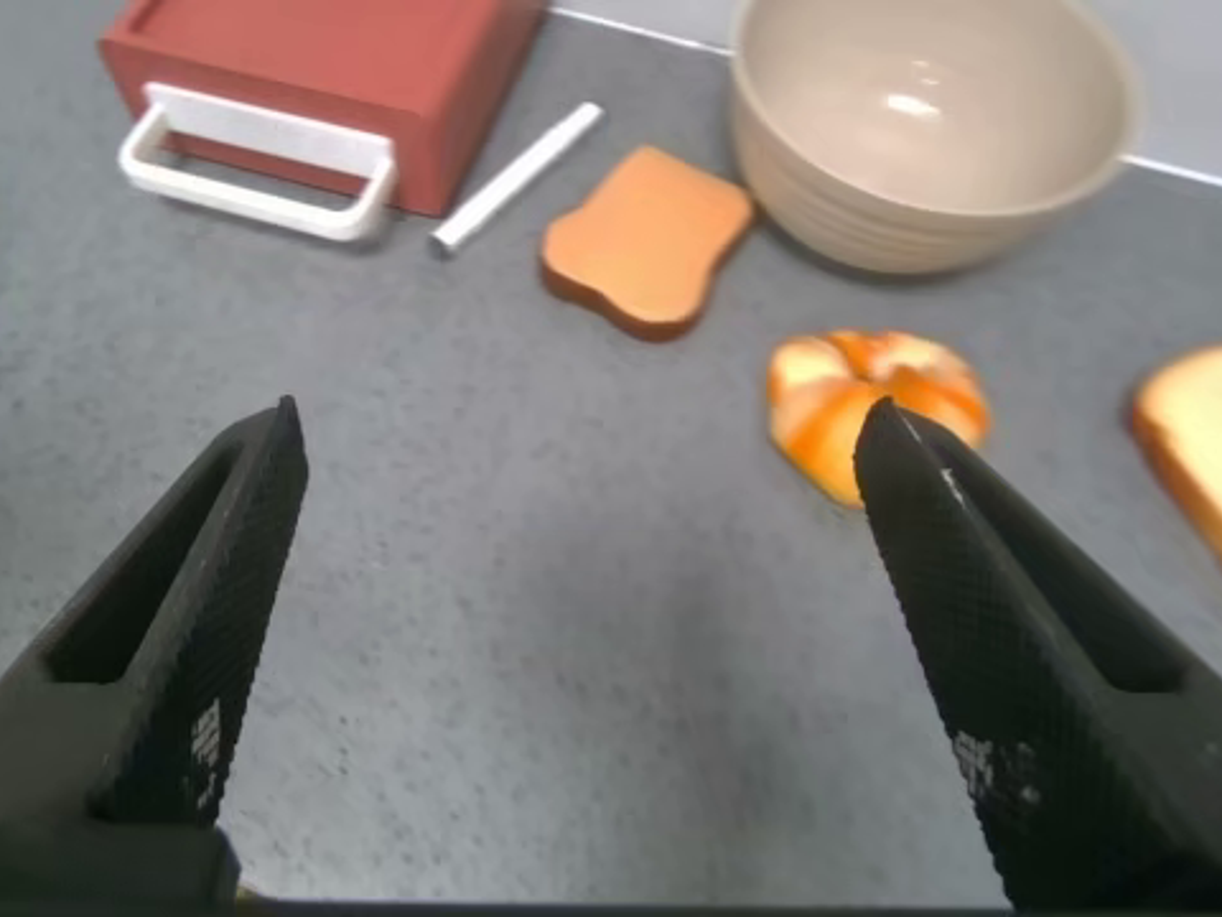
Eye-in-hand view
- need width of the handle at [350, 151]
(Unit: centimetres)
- I'd say 6.3 centimetres.
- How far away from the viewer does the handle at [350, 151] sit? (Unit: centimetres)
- Around 44.8 centimetres.
